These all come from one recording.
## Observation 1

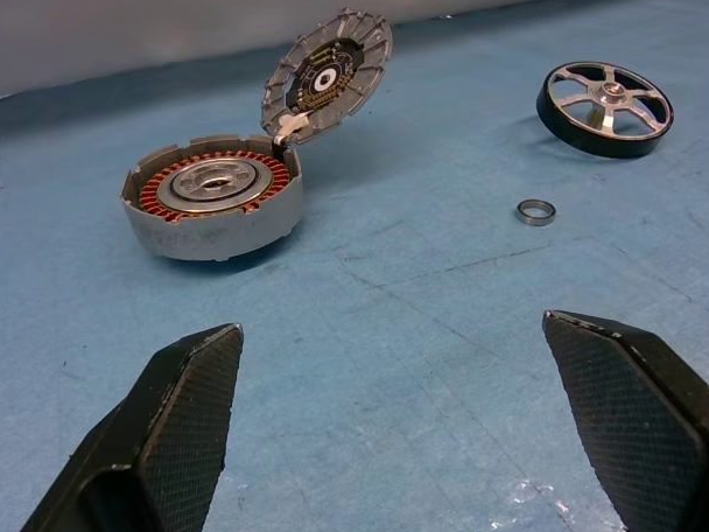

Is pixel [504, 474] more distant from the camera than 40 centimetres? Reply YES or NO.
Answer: NO
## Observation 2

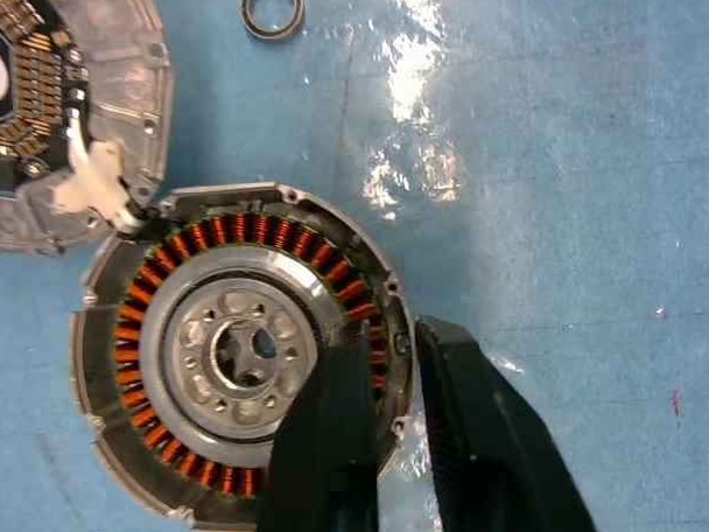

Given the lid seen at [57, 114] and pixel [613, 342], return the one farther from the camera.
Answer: pixel [613, 342]
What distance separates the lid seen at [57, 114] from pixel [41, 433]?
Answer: approx. 11.9 centimetres
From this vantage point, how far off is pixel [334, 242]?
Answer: approx. 11.3 centimetres
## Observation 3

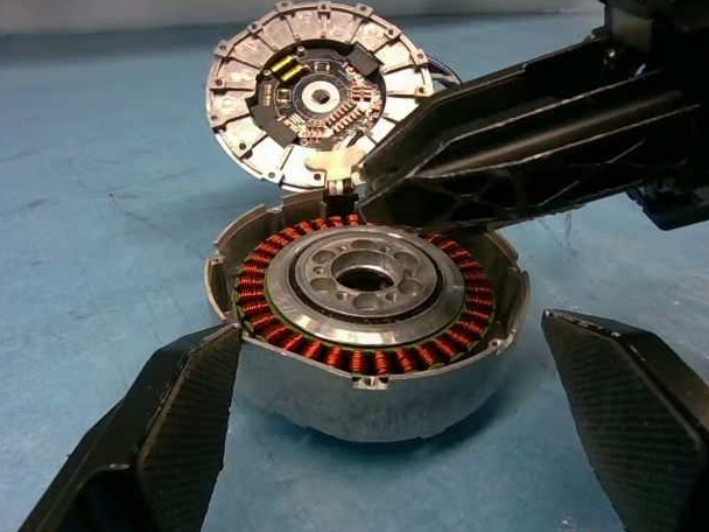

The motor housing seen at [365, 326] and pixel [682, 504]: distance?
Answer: approx. 7.7 centimetres
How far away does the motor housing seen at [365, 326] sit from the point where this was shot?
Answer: approx. 12.5 centimetres
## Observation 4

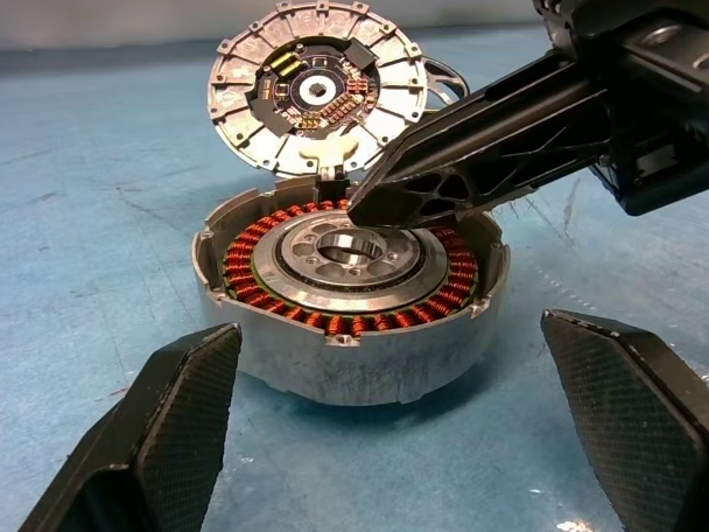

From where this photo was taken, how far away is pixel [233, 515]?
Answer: approx. 10.6 centimetres
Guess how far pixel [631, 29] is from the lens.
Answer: approx. 9.6 centimetres
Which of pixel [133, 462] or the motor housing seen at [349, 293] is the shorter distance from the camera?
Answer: pixel [133, 462]
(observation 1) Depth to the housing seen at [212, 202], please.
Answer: approx. 25.3 centimetres
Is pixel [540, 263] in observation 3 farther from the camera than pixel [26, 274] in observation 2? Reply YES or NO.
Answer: YES
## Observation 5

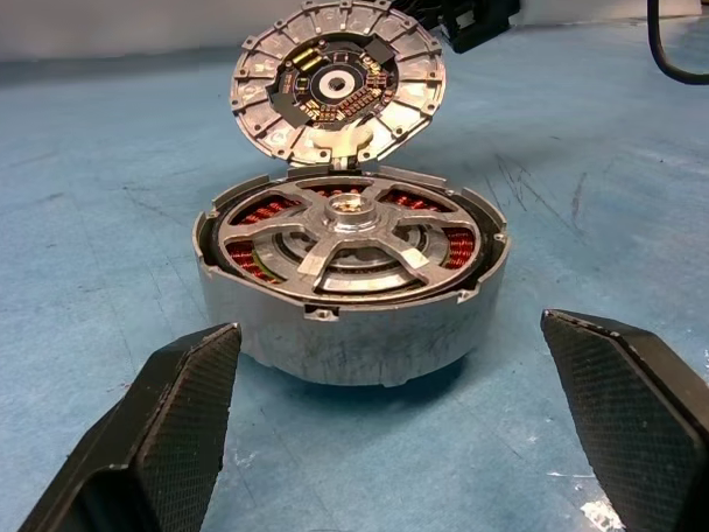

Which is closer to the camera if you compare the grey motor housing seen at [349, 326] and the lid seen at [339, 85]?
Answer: the grey motor housing
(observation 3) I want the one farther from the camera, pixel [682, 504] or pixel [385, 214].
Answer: pixel [385, 214]
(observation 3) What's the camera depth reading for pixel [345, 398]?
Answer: approx. 10.8 centimetres
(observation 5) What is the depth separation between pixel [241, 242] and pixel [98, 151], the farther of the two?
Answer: approx. 13.3 centimetres
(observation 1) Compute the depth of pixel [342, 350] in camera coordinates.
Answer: approx. 22.7 centimetres
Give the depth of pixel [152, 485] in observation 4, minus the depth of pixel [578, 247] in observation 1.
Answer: -21.4 centimetres
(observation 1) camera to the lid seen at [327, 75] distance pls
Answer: approx. 28.5 centimetres
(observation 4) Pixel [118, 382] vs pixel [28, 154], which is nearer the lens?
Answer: pixel [118, 382]
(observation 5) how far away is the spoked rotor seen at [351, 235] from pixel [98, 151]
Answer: approx. 21.6 centimetres
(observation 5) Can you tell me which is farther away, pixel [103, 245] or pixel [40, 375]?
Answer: pixel [103, 245]
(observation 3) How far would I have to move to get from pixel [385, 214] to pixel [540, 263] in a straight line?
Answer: approx. 10.7 centimetres
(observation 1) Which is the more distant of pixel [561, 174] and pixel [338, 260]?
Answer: pixel [561, 174]
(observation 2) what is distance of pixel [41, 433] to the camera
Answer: approx. 16.6 centimetres
